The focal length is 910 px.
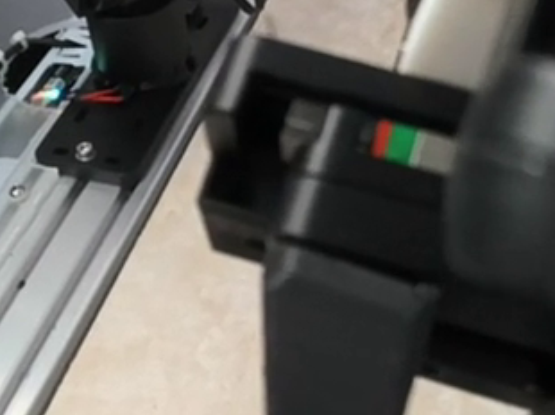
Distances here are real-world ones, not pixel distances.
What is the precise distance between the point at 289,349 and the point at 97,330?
1.165ft

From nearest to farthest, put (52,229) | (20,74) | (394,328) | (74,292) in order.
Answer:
(394,328), (74,292), (52,229), (20,74)

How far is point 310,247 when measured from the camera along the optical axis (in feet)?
0.376

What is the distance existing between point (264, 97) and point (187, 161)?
0.415 meters

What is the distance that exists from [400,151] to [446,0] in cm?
2.4

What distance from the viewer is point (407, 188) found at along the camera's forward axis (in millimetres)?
116

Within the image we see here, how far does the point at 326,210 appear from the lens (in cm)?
11.5

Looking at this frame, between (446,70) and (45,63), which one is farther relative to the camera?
(45,63)

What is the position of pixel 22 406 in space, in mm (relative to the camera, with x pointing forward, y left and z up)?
(422, 122, -96)

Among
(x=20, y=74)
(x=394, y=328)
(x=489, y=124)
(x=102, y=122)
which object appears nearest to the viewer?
(x=489, y=124)

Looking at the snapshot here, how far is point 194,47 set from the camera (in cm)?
60.1

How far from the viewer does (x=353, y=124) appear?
119 millimetres

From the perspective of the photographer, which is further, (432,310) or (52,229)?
(52,229)

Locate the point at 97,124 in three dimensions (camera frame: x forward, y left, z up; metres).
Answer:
(0.551, 0.110, 0.051)

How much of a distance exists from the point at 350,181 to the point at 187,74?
0.474 m

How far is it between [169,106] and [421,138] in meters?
0.451

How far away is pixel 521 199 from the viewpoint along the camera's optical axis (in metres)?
0.042

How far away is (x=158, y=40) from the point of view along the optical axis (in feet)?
1.799

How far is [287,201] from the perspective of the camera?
11.6 cm

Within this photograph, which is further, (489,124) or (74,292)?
(74,292)

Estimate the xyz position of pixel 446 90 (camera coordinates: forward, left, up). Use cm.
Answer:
(12.0, -2.2, 1.5)

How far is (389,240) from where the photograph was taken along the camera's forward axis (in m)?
0.114

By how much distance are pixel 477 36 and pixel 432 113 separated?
0.016 m
